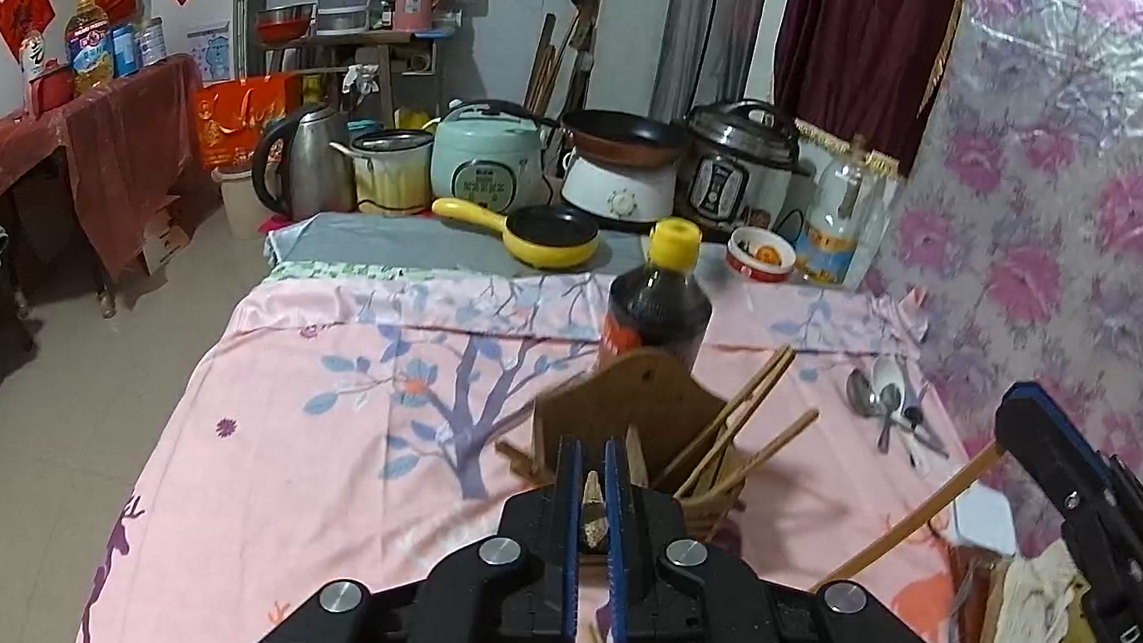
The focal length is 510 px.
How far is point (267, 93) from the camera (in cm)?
149.7
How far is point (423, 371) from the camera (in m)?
0.560
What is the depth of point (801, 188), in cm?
100.2
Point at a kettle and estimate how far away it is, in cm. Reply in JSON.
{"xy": [315, 179], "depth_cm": 85.6}
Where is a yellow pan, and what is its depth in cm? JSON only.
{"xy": [551, 239], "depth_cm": 78.3}
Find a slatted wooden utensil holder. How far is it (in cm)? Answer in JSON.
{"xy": [643, 389], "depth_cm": 35.1}
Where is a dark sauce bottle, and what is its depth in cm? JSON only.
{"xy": [657, 303], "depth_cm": 34.7}
